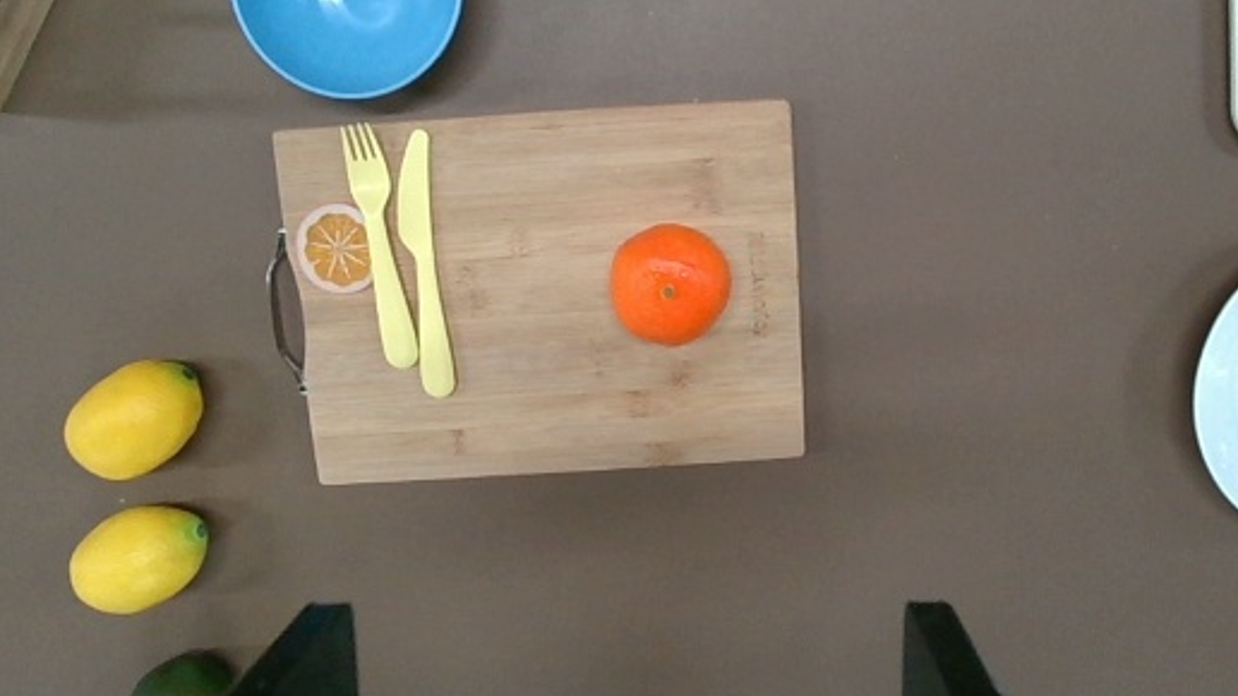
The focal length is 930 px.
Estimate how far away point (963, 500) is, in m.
0.646
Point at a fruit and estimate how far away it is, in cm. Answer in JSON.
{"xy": [133, 423], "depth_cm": 57.5}
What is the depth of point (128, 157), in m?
0.601
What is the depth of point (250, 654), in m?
0.657
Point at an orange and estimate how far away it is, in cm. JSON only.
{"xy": [334, 248], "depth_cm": 59.5}
